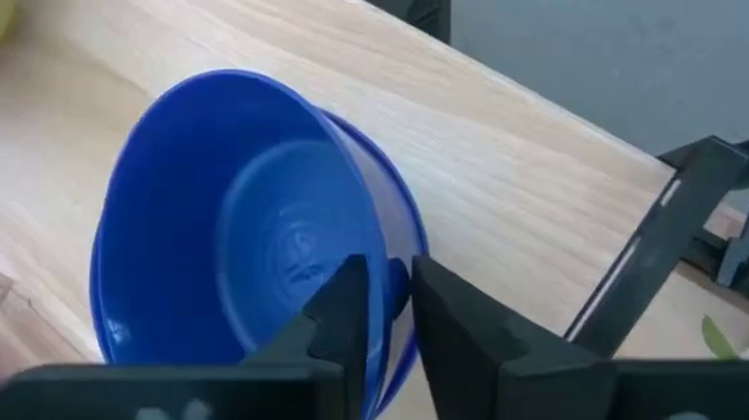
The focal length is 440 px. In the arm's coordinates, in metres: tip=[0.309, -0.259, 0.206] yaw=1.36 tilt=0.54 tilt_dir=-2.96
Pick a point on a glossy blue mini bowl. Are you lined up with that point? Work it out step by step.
Glossy blue mini bowl: at (238, 246)
Where the gripper would land: (412, 264)
Offset right in the picture: about -0.057 m
Offset up in the picture: about 0.007 m
Picture right, in the arm's axes = (cos(yaw), sin(yaw)) = (cos(1.36), sin(1.36)) = (0.209, 0.978)
Picture up, in the arm's axes = (-sin(yaw), cos(yaw)) = (-0.978, 0.209)
Move = offset right * picture right + offset up * picture up = -0.057 * (0.209, 0.978) + 0.007 * (-0.978, 0.209) = (-0.019, -0.054) m
Goal = tip + move = (0.309, -0.259) + (-0.019, -0.054) = (0.290, -0.313) m
Length of the move = sqrt((-0.019)^2 + (-0.054)^2) = 0.057 m
Lined up (within 0.02 m)? 0.057 >= 0.02, so no
